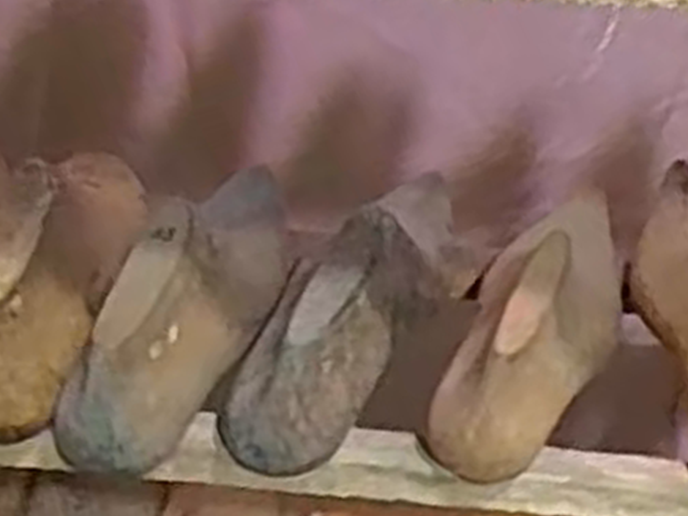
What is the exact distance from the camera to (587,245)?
626 mm

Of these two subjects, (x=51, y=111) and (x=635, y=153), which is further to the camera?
(x=635, y=153)

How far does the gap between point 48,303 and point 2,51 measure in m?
0.213

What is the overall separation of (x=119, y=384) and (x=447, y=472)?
0.495 ft

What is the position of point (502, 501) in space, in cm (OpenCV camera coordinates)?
(7.1, 10.9, 54.9)

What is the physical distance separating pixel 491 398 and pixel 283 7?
42.0 centimetres

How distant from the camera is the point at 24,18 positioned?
26.27 inches

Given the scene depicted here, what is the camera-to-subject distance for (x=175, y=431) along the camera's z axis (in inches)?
21.35

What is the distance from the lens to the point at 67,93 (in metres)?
0.800

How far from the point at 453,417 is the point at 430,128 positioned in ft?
1.440

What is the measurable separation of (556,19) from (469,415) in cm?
42.5

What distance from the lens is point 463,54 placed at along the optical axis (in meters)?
0.880

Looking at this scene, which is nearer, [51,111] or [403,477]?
[403,477]

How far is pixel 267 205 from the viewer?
2.317ft

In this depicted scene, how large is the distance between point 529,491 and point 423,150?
0.445 metres

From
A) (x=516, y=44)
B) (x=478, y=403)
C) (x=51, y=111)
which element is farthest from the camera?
(x=516, y=44)

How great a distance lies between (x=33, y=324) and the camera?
1.771 feet

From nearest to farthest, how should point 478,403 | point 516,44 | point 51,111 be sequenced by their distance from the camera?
point 478,403 < point 51,111 < point 516,44

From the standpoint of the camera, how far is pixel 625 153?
37.18 inches

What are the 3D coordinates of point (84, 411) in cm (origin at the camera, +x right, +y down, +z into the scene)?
(-10.6, 6.2, 50.6)

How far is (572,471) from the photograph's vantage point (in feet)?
1.791

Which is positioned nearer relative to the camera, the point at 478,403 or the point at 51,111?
the point at 478,403

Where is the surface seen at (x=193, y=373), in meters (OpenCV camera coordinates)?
(-0.067, 0.051, 0.553)
